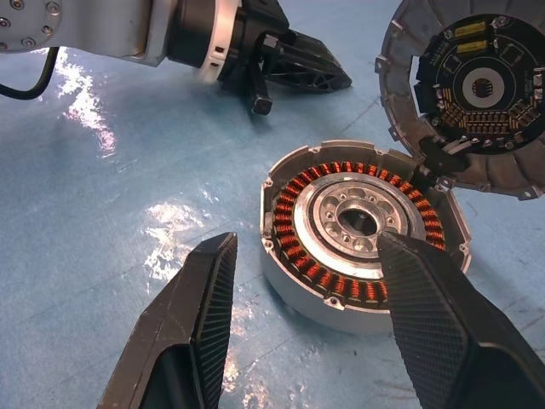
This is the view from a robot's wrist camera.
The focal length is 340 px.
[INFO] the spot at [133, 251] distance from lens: 16.9 centimetres.
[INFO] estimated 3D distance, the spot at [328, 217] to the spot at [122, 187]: 12.0 centimetres.
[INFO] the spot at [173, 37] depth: 20.3 centimetres.
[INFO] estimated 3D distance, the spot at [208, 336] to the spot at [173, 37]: 19.3 centimetres.
